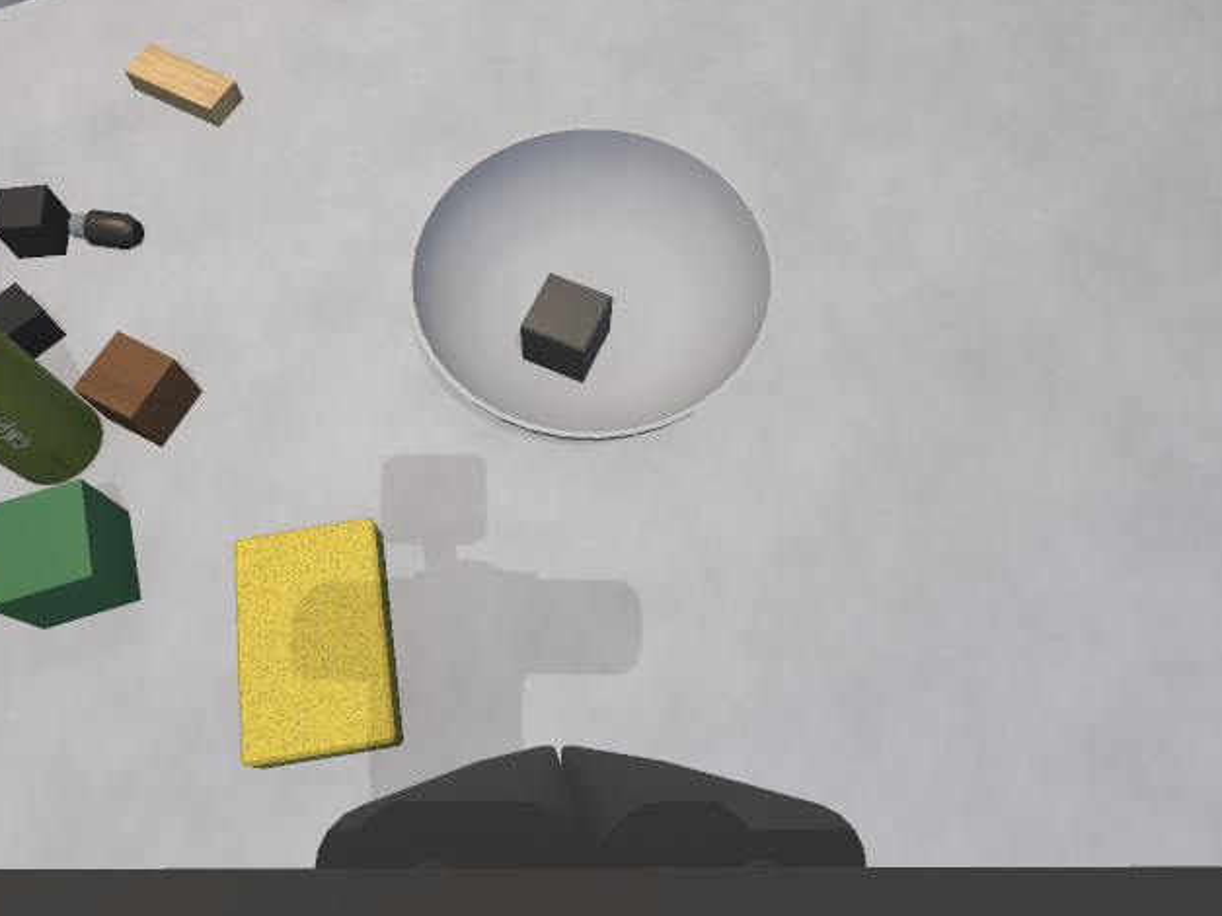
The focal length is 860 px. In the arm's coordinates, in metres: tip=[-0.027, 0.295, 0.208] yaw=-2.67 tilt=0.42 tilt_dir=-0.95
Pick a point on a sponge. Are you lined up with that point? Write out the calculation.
Sponge: at (314, 646)
Where the gripper would land: (561, 794)
Error right in the image ≈ -0.118 m
Error up in the image ≈ 0.068 m
Image right, in the arm's axes = (cos(yaw), sin(yaw)) = (cos(-2.67), sin(-2.67)) = (-0.891, -0.454)
Image up, in the arm's axes = (-sin(yaw), cos(yaw)) = (0.454, -0.891)
Move = error right × image right + error up × image up = -0.118 × (-0.891, -0.454) + 0.068 × (0.454, -0.891) = (0.136, -0.007) m
Target = tip + move = (-0.027, 0.295) + (0.136, -0.007) = (0.109, 0.288) m
Distance to move = √(0.136² + (-0.007)²) = 0.136 m
Lined up (within 0.02 m)? 0.136 ≥ 0.02, so no
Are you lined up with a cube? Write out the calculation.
Cube: at (57, 556)
Where the gripper would land: (561, 794)
Error right in the image ≈ -0.239 m
Error up in the image ≈ 0.107 m
Image right, in the arm's axes = (cos(yaw), sin(yaw)) = (cos(-2.67), sin(-2.67)) = (-0.891, -0.454)
Image up, in the arm's axes = (-sin(yaw), cos(yaw)) = (0.454, -0.891)
Move = error right × image right + error up × image up = -0.239 × (-0.891, -0.454) + 0.107 × (0.454, -0.891) = (0.262, 0.013) m
Target = tip + move = (-0.027, 0.295) + (0.262, 0.013) = (0.235, 0.308) m
Distance to move = √(0.262² + 0.013²) = 0.262 m
Lined up (within 0.02 m)? 0.262 ≥ 0.02, so no
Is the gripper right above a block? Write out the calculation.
Block: at (566, 328)
Where the gripper would land: (561, 794)
Error right in the image ≈ 0.008 m
Error up in the image ≈ 0.232 m
Image right, in the arm's axes = (cos(yaw), sin(yaw)) = (cos(-2.67), sin(-2.67)) = (-0.891, -0.454)
Image up, in the arm's axes = (-sin(yaw), cos(yaw)) = (0.454, -0.891)
Move = error right × image right + error up × image up = 0.008 × (-0.891, -0.454) + 0.232 × (0.454, -0.891) = (0.098, -0.210) m
Target = tip + move = (-0.027, 0.295) + (0.098, -0.210) = (0.071, 0.085) m
Distance to move = √(0.098² + (-0.210)²) = 0.232 m
Lined up (within 0.02 m)? 0.232 ≥ 0.02, so no
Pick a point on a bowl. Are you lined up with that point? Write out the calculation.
Bowl: at (609, 240)
Where the gripper would land: (561, 794)
Error right in the image ≈ 0.036 m
Error up in the image ≈ 0.313 m
Image right, in the arm's axes = (cos(yaw), sin(yaw)) = (cos(-2.67), sin(-2.67)) = (-0.891, -0.454)
Image up, in the arm's axes = (-sin(yaw), cos(yaw)) = (0.454, -0.891)
Move = error right × image right + error up × image up = 0.036 × (-0.891, -0.454) + 0.313 × (0.454, -0.891) = (0.110, -0.295) m
Target = tip + move = (-0.027, 0.295) + (0.110, -0.295) = (0.083, 0.000) m
Distance to move = √(0.110² + (-0.295)²) = 0.315 m
Lined up (within 0.02 m)? 0.315 ≥ 0.02, so no
